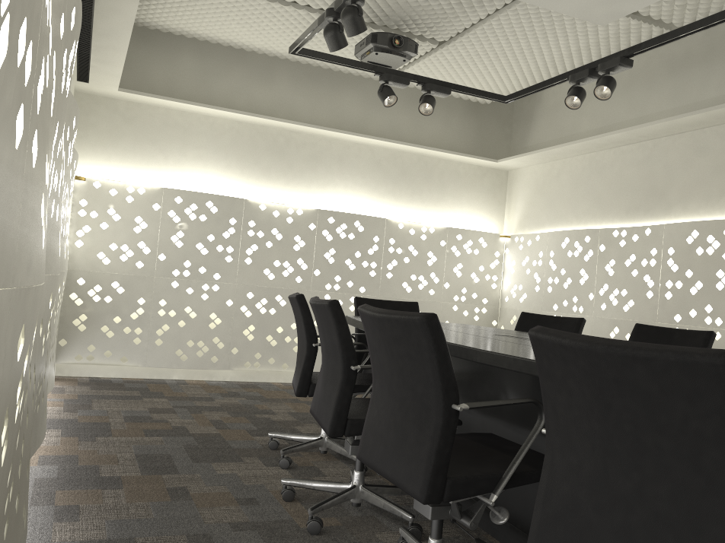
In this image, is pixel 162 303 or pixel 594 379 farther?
pixel 162 303

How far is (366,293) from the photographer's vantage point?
5552mm

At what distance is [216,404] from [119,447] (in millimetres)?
1251

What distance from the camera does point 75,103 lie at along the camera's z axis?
99.8 inches

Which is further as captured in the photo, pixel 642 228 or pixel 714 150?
pixel 642 228

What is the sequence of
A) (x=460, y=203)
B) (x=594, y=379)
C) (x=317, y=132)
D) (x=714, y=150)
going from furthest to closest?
(x=460, y=203) → (x=317, y=132) → (x=714, y=150) → (x=594, y=379)

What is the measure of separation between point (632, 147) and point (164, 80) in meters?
3.47

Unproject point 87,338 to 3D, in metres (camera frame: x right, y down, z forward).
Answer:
(-1.91, 0.46, 4.73)

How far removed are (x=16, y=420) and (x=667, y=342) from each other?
9.31 ft

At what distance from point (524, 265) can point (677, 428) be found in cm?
483

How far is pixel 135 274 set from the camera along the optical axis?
4.82 m

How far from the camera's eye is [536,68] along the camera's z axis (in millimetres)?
4820

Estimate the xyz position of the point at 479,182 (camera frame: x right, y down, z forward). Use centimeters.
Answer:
(106, -81, 612)

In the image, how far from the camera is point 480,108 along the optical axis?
241 inches

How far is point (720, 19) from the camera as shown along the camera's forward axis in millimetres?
2824

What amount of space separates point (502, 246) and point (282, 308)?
6.88 ft

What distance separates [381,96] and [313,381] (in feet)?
5.89

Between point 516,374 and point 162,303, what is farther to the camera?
point 162,303

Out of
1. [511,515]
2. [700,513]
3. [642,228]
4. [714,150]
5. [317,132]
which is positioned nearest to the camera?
[700,513]

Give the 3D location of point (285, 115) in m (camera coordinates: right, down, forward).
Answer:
(-0.61, -1.25, 5.41)

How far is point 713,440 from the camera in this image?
1.00m

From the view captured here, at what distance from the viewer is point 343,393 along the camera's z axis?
2199mm

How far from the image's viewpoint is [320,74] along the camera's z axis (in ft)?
18.1
